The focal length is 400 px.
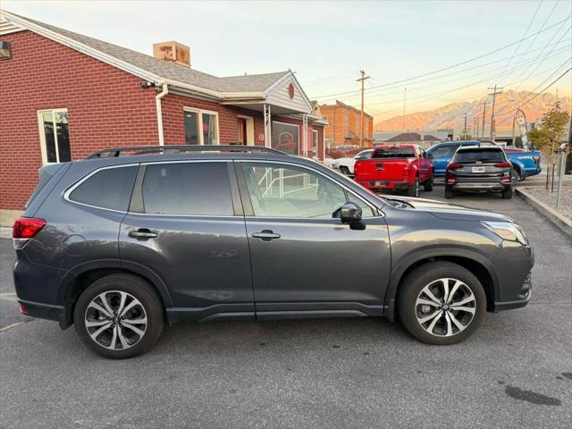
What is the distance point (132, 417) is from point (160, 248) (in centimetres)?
126

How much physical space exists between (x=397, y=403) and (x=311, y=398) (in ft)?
1.96

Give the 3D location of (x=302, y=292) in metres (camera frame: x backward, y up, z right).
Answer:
(-3.43, -0.67, 0.14)

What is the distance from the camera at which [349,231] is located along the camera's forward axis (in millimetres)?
3379

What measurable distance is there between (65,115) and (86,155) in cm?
118

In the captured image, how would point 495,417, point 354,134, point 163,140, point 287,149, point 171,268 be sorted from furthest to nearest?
point 354,134 → point 287,149 → point 163,140 → point 171,268 → point 495,417

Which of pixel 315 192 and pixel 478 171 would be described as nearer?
pixel 315 192

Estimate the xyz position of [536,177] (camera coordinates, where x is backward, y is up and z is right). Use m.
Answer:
(-20.06, 1.87, 12.61)

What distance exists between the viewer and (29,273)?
3395mm

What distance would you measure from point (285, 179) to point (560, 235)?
6.50 metres

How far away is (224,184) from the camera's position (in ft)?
11.5

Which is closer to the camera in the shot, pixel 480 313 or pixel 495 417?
pixel 495 417

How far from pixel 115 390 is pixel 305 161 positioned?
7.85ft

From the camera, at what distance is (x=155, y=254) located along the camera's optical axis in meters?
3.33

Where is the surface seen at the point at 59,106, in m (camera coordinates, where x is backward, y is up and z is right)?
(-9.79, 2.64, -5.56)

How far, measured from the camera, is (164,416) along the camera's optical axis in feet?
8.90

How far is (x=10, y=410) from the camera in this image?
2812mm

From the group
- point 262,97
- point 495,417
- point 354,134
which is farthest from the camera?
point 354,134

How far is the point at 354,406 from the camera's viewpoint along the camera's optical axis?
2.76m

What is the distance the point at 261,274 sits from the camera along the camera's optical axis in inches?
133

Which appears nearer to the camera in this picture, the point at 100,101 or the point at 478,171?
the point at 100,101

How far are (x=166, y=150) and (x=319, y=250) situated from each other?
175cm

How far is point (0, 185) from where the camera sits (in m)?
10.8
